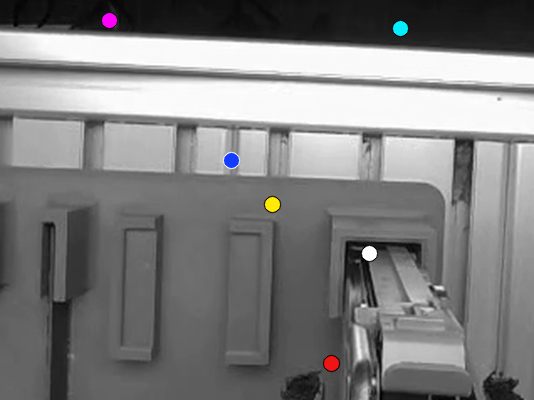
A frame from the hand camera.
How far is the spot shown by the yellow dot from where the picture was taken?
About 28.0 cm.
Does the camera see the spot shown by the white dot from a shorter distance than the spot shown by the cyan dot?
Yes.
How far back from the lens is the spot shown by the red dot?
About 28.1 cm.
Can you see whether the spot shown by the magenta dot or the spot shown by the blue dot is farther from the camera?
The spot shown by the magenta dot.
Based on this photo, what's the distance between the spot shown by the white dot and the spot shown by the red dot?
About 7.4 cm.
